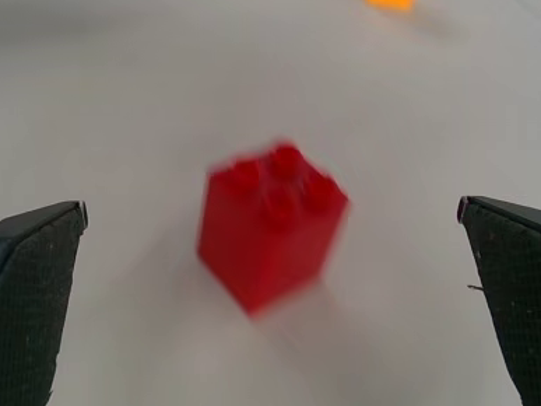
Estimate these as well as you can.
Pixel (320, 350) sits 16.9 centimetres from the camera.
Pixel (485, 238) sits 9.7 centimetres from the camera.
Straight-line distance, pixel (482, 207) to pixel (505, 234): 0.9 centimetres.
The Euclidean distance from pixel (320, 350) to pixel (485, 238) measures 8.4 centimetres.
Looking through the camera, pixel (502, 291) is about 9.2 centimetres away.
